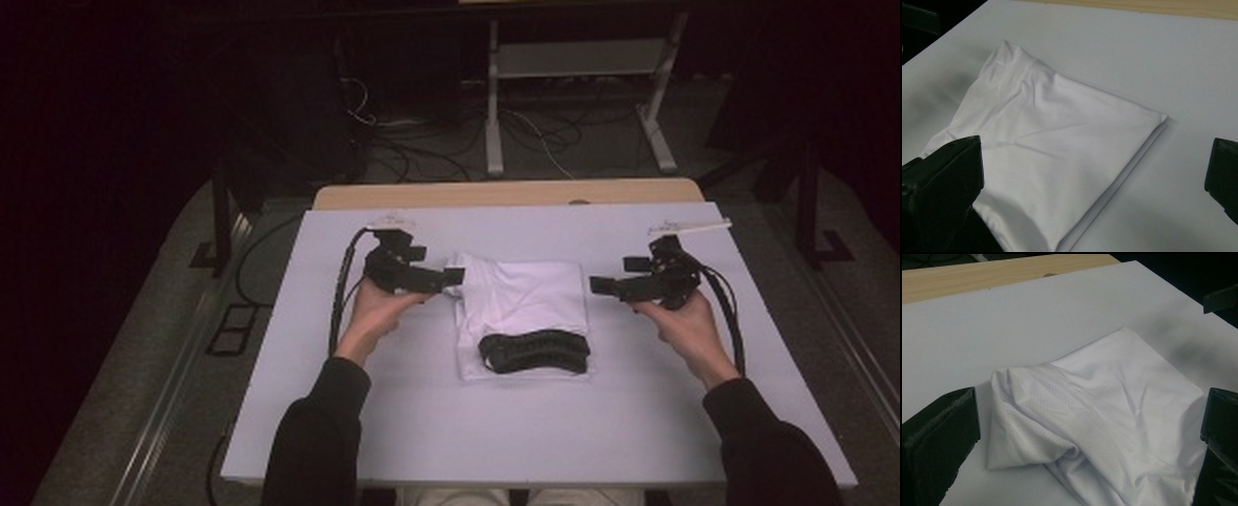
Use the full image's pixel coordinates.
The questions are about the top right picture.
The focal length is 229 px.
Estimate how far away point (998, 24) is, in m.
0.439
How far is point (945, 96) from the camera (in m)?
0.337
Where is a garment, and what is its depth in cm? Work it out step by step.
Pixel: (1048, 152)
Opposite edges: (983, 218), (1082, 84)
Size in pixels = √((1082 − 983)² + (218 − 84)²) = 167 px
Physical size ≈ 16.1 cm
Distance = focal length × physical size ÷ size in pixels = 229 × 16.1 ÷ 167 = 22.1 cm
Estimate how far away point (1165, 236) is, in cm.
14.2
